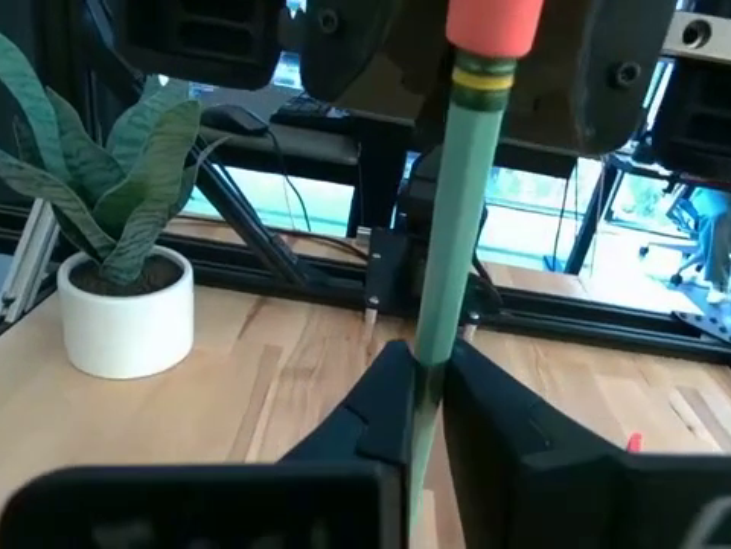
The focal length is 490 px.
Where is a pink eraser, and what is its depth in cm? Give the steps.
Pixel: (491, 25)
Edge pixels: (446, 28), (536, 28)
Span in pixels = 536 - 446 = 90 px
True span ≈ 1.2 cm
Distance = focal length × true span / span in pixels = 490 × 1.2 / 90 = 6.5 cm
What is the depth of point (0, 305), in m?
0.426
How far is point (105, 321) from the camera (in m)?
0.358
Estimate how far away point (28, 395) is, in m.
0.352
